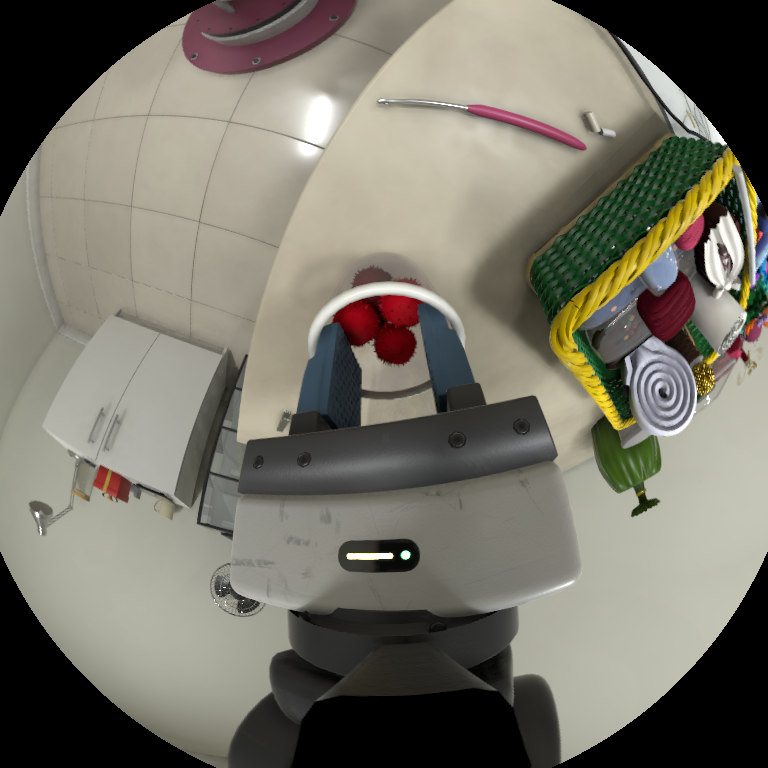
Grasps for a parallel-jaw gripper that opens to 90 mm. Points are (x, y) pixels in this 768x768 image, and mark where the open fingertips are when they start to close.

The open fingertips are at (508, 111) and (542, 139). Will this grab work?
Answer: No

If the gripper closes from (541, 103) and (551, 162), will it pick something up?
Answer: No

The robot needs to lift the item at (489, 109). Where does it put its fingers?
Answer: [[492, 137], [495, 94]]

